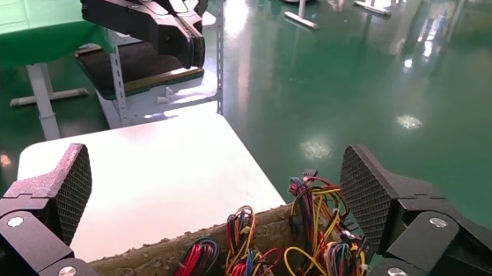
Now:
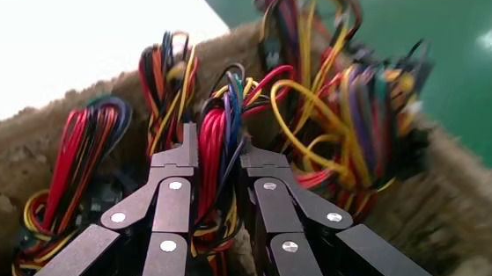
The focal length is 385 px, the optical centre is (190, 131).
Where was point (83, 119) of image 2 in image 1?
[197, 251]
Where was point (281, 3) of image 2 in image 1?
[303, 196]
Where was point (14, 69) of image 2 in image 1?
[108, 192]
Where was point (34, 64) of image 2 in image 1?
[123, 191]
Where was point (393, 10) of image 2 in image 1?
[419, 166]
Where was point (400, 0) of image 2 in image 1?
[425, 157]
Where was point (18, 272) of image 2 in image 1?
out of view
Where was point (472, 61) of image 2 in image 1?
out of view
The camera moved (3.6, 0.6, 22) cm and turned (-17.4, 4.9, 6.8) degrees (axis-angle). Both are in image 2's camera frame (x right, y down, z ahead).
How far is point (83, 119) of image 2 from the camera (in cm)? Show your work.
In image 1: (197, 251)
Lens distortion: small
Corrected for the turn = (197, 251) rotated by (17.4, -4.9, -6.8) degrees = (171, 131)
Disparity in x = 171 - 83 = 88 px
Pixels from centre = 171 - 190 = -19 px
Depth = (focal length * move right - pixels from centre * move ahead) / disparity = (385 * 3.6 - (-19) * 22) / 88 = (1386 - (-418)) / 88 = 1804 / 88 = 20.5 cm
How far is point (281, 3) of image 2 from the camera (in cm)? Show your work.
In image 1: (303, 196)
Lens distortion: small
Corrected for the turn = (303, 196) rotated by (17.4, -4.9, -6.8) degrees = (268, 67)
Disparity in y = 67 - 3 = 64 px
Pixels from centre = 67 - 131 = -64 px
Depth = (focal length * move down - pixels from centre * move ahead) / disparity = (385 * 0.6 - (-64) * 22) / 64 = (231 - (-1408)) / 64 = 1639 / 64 = 25.6 cm
